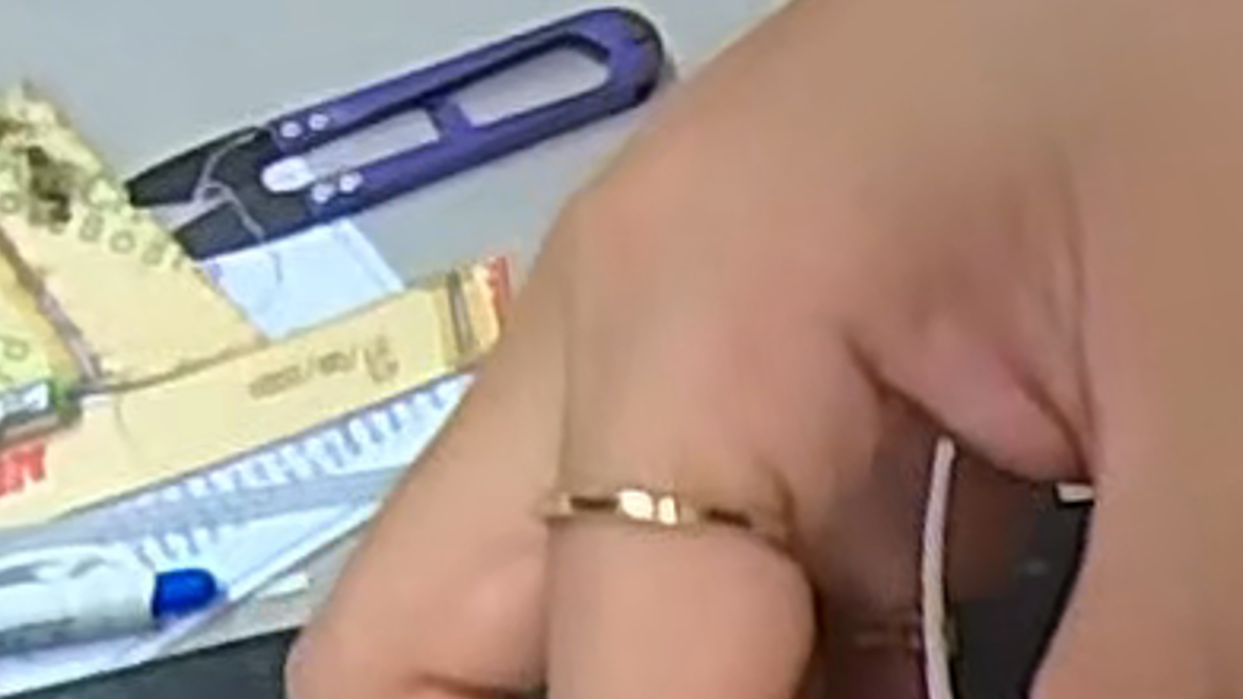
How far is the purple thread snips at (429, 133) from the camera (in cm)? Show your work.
Endpoints: (161, 223), (665, 44)
True size ≈ 9.3 cm
Size in pixels = √((665 - 161)² + (223 - 44)²) = 535 px
Focal length ≈ 2240 px
Depth = focal length · true size / size in pixels = 2240 · 9.3 / 535 = 38.9 cm
